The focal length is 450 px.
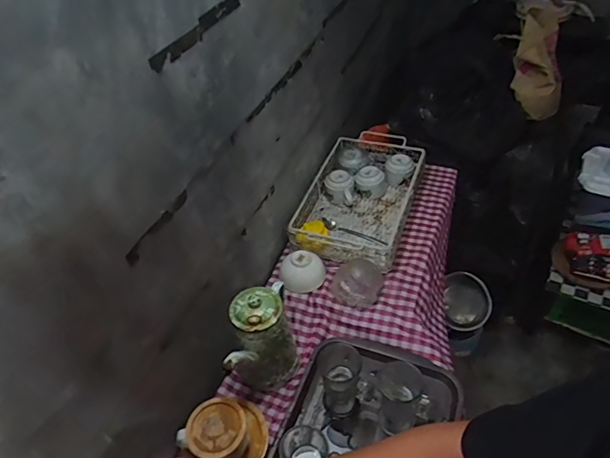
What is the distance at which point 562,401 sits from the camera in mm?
1745

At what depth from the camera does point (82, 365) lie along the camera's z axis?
56.7 cm

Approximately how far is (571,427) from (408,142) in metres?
1.345

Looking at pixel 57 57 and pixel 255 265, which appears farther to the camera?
pixel 255 265

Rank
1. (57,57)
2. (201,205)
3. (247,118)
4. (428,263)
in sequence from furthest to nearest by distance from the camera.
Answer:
(428,263), (247,118), (201,205), (57,57)

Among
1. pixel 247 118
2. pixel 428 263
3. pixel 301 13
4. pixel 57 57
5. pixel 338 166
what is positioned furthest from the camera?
pixel 338 166

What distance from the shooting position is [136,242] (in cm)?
61.4

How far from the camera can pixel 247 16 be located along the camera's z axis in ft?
2.487

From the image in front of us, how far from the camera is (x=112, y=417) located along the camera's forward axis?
634 mm

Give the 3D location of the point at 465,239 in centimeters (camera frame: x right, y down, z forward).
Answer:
(55.4, 3.5, 153.8)

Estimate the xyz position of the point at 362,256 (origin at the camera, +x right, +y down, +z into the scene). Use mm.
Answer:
(137, 66, 1056)

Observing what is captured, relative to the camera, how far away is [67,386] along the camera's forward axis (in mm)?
542

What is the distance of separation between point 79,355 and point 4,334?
0.119 m

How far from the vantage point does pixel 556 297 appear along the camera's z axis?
1.640 m

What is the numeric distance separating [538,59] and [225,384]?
1.368 meters

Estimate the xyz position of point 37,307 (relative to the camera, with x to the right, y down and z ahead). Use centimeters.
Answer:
(-29.1, 8.5, 48.4)

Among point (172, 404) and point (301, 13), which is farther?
point (301, 13)

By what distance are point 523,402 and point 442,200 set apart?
1.063 meters

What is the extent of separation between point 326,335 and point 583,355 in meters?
1.257

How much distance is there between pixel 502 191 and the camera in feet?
4.490

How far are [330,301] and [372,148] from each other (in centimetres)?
53.5

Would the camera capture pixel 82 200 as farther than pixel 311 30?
No

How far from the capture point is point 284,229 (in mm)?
1093
